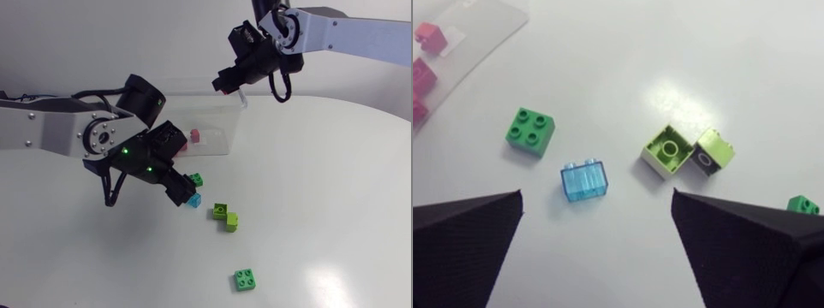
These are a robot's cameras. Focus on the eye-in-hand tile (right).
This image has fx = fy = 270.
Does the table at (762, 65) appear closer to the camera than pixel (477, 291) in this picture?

No

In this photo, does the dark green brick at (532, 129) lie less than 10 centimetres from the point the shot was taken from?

No

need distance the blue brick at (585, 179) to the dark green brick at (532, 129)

Looks like 64 millimetres.

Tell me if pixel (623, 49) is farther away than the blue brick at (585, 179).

Yes

